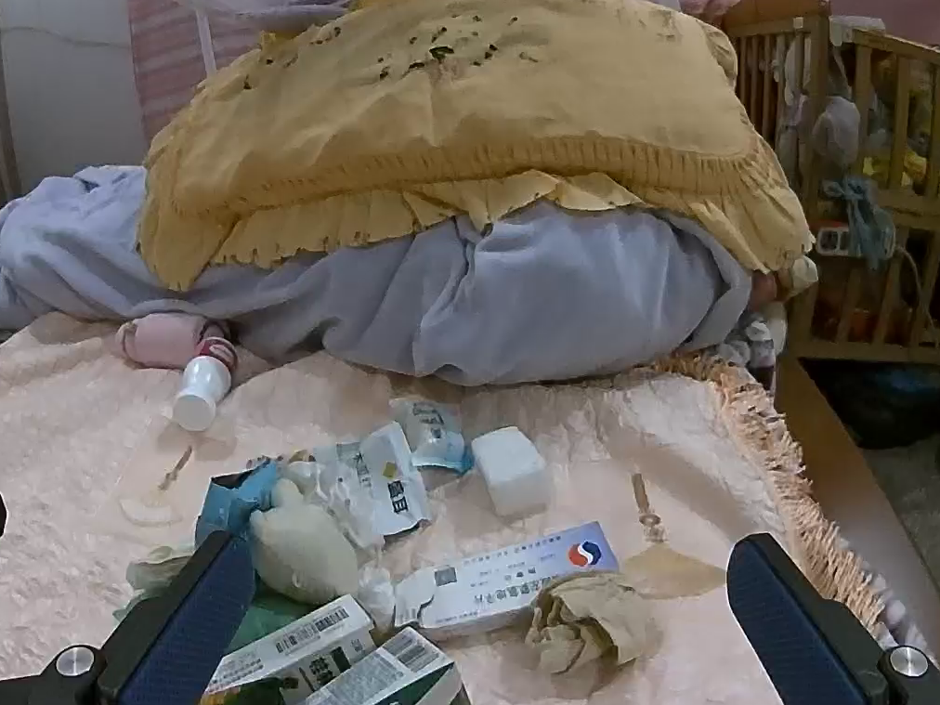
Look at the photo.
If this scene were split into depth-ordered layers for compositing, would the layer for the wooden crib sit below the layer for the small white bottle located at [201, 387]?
yes
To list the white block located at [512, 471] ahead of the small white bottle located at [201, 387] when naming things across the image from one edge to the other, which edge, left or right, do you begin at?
right
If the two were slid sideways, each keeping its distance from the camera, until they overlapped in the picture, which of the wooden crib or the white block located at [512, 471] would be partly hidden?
the wooden crib
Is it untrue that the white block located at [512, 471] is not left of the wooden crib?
yes
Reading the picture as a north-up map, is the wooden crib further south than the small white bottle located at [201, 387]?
no
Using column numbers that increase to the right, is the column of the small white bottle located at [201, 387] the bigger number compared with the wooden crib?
no
